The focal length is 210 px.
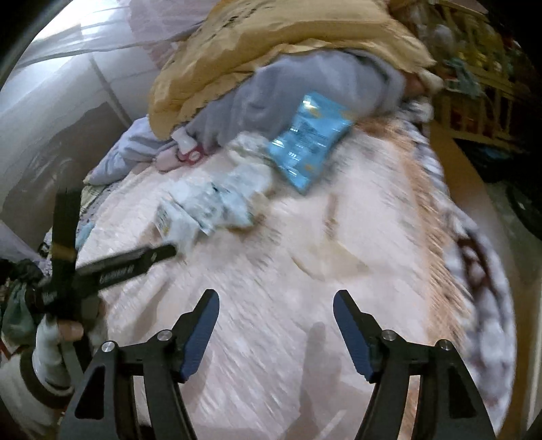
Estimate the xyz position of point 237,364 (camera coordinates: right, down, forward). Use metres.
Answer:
(-0.027, 0.098, 0.142)

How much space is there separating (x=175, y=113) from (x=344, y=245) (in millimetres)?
528

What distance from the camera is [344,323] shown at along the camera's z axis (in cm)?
9.1

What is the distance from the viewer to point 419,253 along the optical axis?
0.137 meters

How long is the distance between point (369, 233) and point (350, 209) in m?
0.037

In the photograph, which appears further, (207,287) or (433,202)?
(207,287)

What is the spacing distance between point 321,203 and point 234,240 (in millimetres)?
113

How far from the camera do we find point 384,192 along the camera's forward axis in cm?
18.7

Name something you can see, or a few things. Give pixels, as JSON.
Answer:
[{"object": "yellow blanket", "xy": [271, 50]}]

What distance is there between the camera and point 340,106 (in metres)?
0.209

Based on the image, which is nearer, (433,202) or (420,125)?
(433,202)

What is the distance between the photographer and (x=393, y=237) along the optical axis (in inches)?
6.21

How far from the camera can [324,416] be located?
0.303ft

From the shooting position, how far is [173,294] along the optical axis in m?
0.238

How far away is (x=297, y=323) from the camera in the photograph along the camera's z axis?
0.147m

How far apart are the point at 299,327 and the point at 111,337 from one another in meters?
0.285

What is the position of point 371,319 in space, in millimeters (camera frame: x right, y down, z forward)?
(45, 36, 83)

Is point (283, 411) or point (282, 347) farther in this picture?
point (282, 347)
